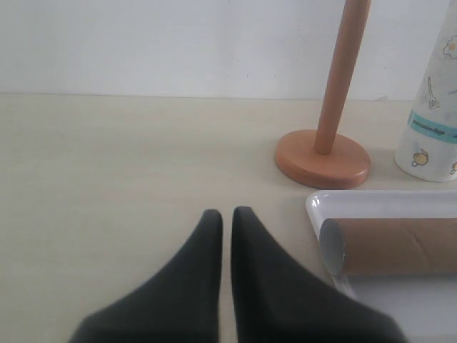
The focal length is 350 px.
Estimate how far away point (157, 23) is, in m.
0.60
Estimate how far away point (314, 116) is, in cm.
63.6
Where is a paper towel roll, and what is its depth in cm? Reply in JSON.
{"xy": [425, 155], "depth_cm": 46.4}
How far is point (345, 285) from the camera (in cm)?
31.8
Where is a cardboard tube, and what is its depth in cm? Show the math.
Location: (410, 246)
Edges: (388, 219), (388, 274)
Span in pixels = 274 - 219 = 55 px
Actual span ~ 4.9 cm
Distance from the camera = focal length * actual span / span in pixels = 350 * 4.9 / 55 = 31.2 cm
